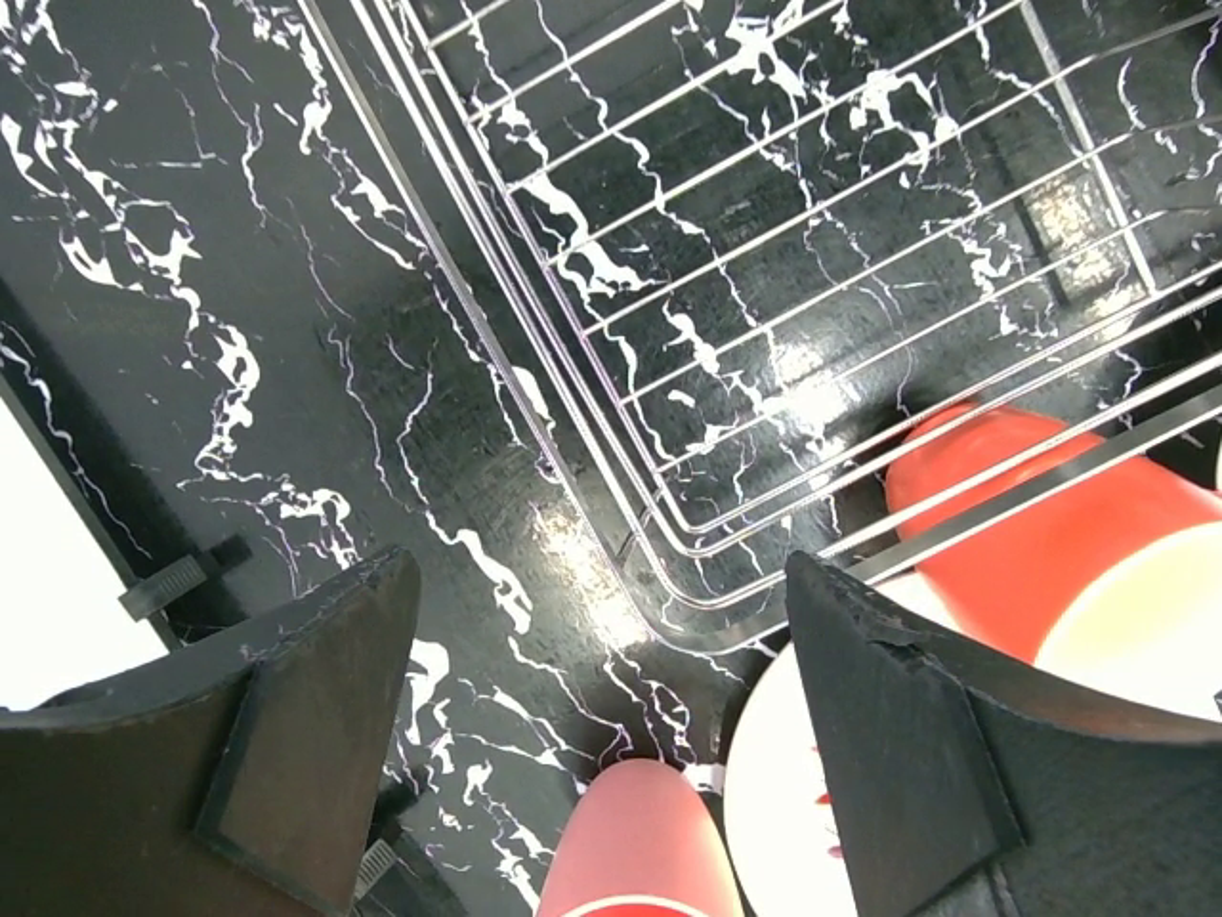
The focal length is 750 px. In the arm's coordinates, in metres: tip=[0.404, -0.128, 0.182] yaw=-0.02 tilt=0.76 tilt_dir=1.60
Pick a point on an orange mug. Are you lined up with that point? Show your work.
Orange mug: at (1012, 577)
Spot straight below the gripper: (626, 470)
Error right in the picture ~ 0.113 m
Error up in the picture ~ -0.018 m
Picture right, in the arm's axes = (cos(yaw), sin(yaw)) = (cos(-0.02), sin(-0.02)) = (1.000, -0.020)
Picture up, in the arm's axes = (-sin(yaw), cos(yaw)) = (0.020, 1.000)
Move = error right * picture right + error up * picture up = 0.113 * (1.000, -0.020) + (-0.018) * (0.020, 1.000) = (0.113, -0.020) m
Goal = tip + move = (0.404, -0.128) + (0.113, -0.020) = (0.517, -0.148) m
Length of the move = sqrt(0.113**2 + (-0.020)**2) = 0.115 m
Lined up (within 0.02 m)? 0.115 >= 0.02, so no
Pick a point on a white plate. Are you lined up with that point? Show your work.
White plate: at (783, 839)
Spot straight below the gripper: (626, 470)
Error right in the picture ~ 0.072 m
Error up in the picture ~ -0.163 m
Picture right, in the arm's axes = (cos(yaw), sin(yaw)) = (cos(-0.02), sin(-0.02)) = (1.000, -0.020)
Picture up, in the arm's axes = (-sin(yaw), cos(yaw)) = (0.020, 1.000)
Move = error right * picture right + error up * picture up = 0.072 * (1.000, -0.020) + (-0.163) * (0.020, 1.000) = (0.069, -0.164) m
Goal = tip + move = (0.404, -0.128) + (0.069, -0.164) = (0.473, -0.292) m
Length of the move = sqrt(0.069**2 + (-0.164)**2) = 0.178 m
Lined up (within 0.02 m)? 0.178 >= 0.02, so no
